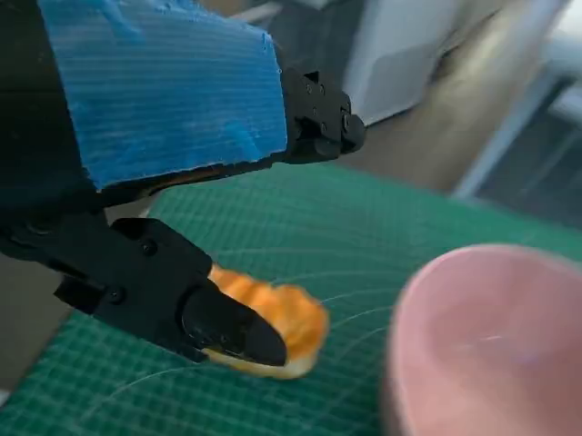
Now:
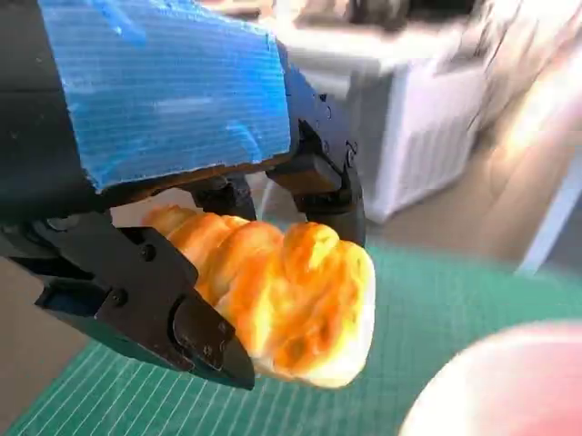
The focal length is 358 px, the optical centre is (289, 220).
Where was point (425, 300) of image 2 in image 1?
[392, 222]
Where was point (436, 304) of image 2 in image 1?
[400, 226]
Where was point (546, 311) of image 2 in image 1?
[477, 233]
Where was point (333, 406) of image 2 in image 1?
[325, 298]
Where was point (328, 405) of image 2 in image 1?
[322, 298]
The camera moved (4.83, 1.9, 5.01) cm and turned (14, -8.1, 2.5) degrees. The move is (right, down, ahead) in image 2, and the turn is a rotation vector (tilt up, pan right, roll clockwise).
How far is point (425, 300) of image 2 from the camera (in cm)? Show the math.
Same point in image 1: (392, 222)
Lens distortion: small
With the camera's turn undone = (392, 222) rotated by (-14, 8.1, -2.5) degrees = (456, 308)
Parallax in x = 456 - 425 = 31 px
Pixels from centre = 456 - 289 = 167 px
Depth = (focal length * move right - pixels from centre * move ahead) / parallax = (358 * 4.83 - 167 * 5.01) / 31 = (1729.14 - 836.67) / 31 = 892.47 / 31 = 28.8 cm
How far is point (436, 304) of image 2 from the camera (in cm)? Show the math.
Same point in image 1: (400, 226)
Lens distortion: small
With the camera's turn undone = (400, 226) rotated by (-14, 8.1, -2.5) degrees = (466, 312)
Parallax in x = 466 - 436 = 30 px
Pixels from centre = 466 - 289 = 177 px
Depth = (focal length * move right - pixels from centre * move ahead) / parallax = (358 * 4.83 - 177 * 5.01) / 30 = (1729.14 - 886.77) / 30 = 842.37 / 30 = 28.1 cm
